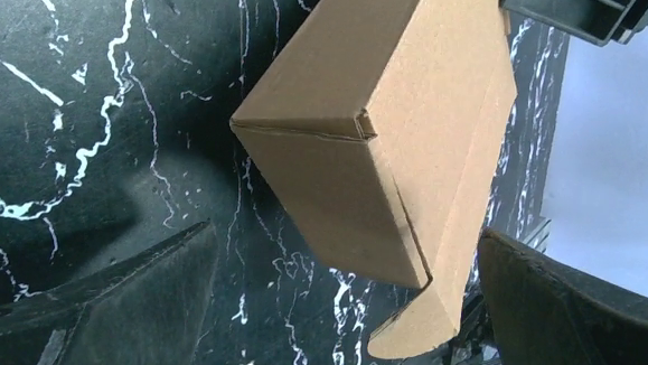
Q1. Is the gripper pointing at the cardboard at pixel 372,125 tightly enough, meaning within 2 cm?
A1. no

